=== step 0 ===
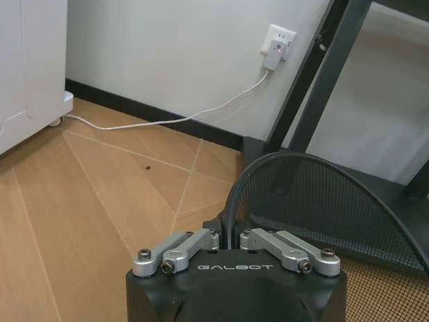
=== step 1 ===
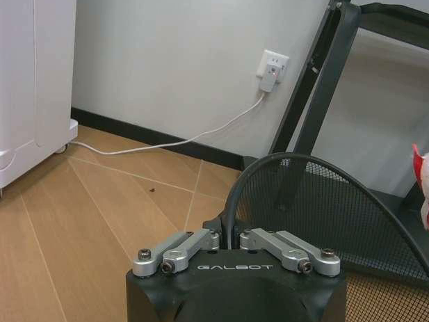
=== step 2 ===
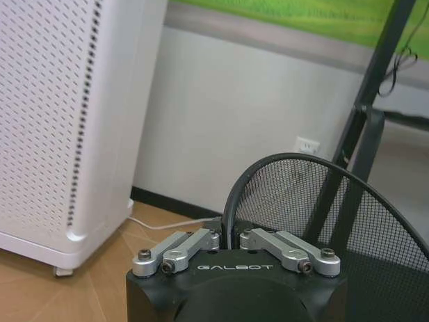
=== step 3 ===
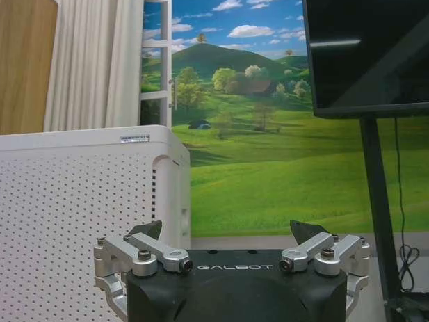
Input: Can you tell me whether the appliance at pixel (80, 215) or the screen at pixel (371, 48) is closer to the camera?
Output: The appliance.
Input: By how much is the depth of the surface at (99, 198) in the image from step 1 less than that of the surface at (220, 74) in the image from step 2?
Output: 28.5 centimeters.
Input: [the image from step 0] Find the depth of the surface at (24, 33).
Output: About 52.0 centimeters.
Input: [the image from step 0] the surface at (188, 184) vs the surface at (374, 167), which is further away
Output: The surface at (374, 167).
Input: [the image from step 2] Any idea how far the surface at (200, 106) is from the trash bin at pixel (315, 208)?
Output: About 54.7 centimeters.
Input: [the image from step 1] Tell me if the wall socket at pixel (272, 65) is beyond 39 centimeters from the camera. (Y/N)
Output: Y.
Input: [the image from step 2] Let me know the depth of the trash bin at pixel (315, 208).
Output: About 90.9 centimeters.
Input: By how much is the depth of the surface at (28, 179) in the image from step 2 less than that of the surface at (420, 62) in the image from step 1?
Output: 28.5 centimeters.
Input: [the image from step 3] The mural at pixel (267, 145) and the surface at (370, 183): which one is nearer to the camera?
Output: The surface at (370, 183).
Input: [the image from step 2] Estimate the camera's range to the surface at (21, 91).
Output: About 53.7 centimeters.
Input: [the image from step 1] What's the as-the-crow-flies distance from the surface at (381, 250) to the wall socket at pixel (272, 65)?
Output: About 61.3 centimeters.
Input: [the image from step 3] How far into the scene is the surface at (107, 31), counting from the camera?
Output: About 116.2 centimeters.
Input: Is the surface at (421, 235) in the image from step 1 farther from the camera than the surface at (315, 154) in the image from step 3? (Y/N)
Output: N.
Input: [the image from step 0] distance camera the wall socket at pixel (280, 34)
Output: About 83.0 centimeters.
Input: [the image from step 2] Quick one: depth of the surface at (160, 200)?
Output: About 113.5 centimeters.
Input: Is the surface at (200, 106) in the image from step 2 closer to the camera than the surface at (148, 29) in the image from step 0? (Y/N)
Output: N.
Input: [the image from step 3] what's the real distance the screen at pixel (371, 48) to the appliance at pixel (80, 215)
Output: About 96.2 centimeters.
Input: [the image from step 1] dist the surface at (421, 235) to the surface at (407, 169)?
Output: About 29.7 centimeters.
